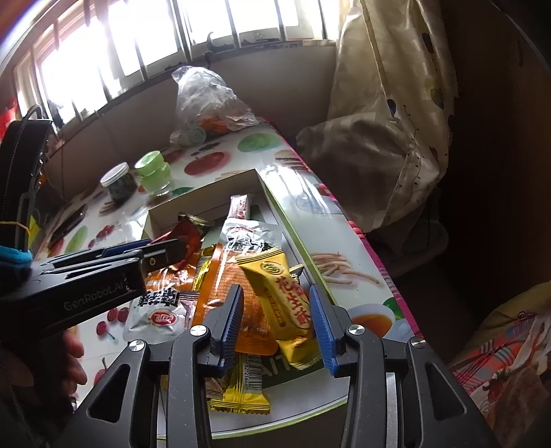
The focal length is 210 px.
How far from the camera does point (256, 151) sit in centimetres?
35.5

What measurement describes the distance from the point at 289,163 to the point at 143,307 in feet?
0.88

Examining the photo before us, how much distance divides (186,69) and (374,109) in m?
0.49

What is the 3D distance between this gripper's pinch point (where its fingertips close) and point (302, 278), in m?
0.04

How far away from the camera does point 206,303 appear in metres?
0.12

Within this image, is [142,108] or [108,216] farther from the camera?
[142,108]

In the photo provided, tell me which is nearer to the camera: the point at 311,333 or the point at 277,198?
the point at 311,333

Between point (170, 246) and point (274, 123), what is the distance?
0.56 meters

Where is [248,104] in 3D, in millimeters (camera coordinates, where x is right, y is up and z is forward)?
(-77, 380, 533)

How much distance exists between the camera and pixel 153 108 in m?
0.46

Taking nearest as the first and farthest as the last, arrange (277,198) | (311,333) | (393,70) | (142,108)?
(311,333)
(277,198)
(393,70)
(142,108)

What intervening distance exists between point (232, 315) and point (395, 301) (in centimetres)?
12.8

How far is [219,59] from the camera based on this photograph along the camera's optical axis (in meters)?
0.43

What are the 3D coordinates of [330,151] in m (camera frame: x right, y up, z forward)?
(0.148, 0.221, 0.522)

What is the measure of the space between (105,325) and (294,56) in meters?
0.73

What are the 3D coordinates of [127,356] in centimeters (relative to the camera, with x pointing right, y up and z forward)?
(-5.4, -4.5, 5.5)

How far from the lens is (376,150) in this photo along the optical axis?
0.45 m

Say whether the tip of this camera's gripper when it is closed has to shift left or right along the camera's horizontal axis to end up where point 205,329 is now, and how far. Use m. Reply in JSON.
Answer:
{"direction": "left", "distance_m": 0.029}

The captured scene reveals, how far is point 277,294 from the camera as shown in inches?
4.54

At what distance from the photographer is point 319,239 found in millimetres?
199

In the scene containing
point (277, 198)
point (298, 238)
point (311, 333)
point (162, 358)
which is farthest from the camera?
point (277, 198)

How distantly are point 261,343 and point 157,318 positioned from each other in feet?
0.25

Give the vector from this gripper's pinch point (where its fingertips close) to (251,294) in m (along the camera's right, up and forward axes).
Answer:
(-0.016, -0.001, -0.001)

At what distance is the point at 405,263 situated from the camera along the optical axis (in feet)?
1.75

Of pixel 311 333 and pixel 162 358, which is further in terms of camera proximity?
pixel 311 333

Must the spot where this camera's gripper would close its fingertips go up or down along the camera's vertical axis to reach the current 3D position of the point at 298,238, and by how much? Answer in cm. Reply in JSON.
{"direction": "up", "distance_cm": 3.3}

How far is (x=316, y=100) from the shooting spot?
1.822 feet
